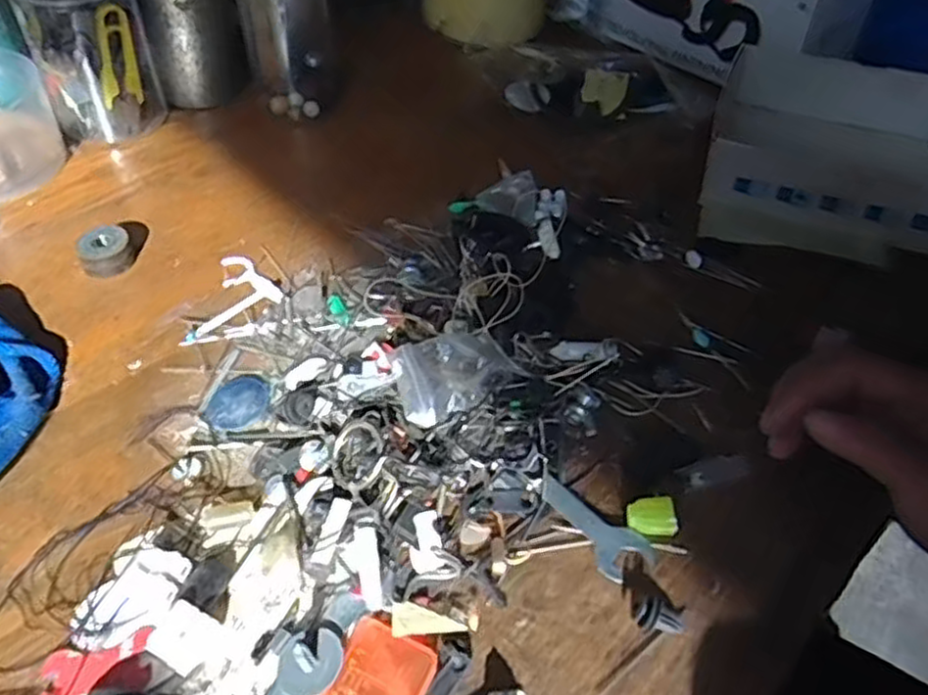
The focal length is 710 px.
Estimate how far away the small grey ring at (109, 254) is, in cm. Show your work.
Opposite edges: (75, 251), (135, 251)
Real size ≈ 3.6 cm
Size in the image = 135 - 75 = 60 px
Distance = focal length × real size / size in the image = 710 × 3.6 / 60 = 42.6 cm
